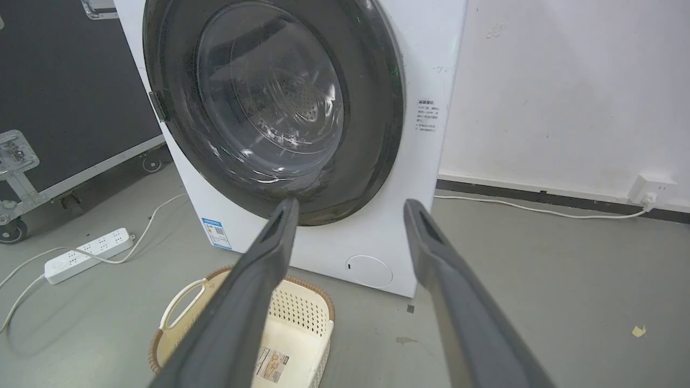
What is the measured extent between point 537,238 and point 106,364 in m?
1.194

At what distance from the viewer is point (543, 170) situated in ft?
2.927

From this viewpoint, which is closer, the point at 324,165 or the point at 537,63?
the point at 324,165

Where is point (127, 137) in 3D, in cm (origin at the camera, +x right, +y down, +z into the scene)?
(-92.8, -22.8, 110.3)

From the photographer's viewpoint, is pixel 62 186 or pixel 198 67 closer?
pixel 198 67

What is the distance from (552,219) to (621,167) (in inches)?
10.12

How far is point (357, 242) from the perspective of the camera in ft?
1.926

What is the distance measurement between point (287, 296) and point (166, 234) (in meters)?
0.603

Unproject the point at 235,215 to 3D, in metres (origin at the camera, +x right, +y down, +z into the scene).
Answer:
(-0.280, 0.062, 0.679)

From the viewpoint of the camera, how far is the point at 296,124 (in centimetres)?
52.9

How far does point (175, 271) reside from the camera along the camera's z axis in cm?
77.2

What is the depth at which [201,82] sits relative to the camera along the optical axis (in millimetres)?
512

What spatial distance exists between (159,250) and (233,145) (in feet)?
1.784

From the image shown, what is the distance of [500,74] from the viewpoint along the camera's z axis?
78.5cm

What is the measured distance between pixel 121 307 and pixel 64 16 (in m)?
0.961

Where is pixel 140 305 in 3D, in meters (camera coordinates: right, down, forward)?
(-0.541, 0.304, 0.682)

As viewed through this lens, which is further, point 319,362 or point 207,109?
point 207,109

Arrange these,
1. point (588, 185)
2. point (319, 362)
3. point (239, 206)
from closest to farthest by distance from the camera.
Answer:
point (319, 362)
point (239, 206)
point (588, 185)

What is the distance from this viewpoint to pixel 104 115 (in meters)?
0.999

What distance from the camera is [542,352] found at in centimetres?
54.4

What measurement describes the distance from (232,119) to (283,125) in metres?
0.122

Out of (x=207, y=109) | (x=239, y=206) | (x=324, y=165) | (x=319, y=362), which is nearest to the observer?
(x=319, y=362)

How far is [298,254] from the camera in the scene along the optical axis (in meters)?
0.678
